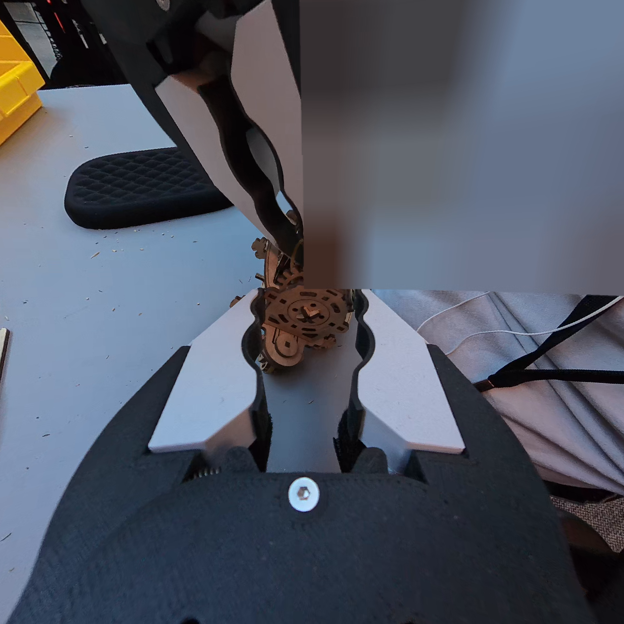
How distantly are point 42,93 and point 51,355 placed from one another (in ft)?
1.884

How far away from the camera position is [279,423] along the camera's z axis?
16.3cm

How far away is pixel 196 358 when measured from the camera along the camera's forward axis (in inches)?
3.43

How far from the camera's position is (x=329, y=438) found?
15.9cm

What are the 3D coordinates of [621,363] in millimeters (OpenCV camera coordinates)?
(179, 30, 151)

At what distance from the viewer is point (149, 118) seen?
416mm

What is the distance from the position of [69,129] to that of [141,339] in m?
0.411

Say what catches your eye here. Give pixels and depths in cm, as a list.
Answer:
- black strap (540,374): 17.8 cm
- grey table (101,320): 19.9 cm
- yellow bin (17,101): 35.5 cm

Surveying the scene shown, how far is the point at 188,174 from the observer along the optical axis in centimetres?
29.1

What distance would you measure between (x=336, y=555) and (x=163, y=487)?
37mm

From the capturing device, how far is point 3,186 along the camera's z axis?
293 millimetres

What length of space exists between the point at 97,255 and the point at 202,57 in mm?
207

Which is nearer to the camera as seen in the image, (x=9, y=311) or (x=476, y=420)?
(x=476, y=420)

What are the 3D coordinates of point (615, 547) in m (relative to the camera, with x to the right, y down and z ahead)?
(0.825, 0.639, 0.712)

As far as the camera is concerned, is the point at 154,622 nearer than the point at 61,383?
Yes

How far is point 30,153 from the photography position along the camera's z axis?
13.29 inches

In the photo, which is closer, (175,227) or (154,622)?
(154,622)

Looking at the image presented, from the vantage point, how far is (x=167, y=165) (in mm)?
300
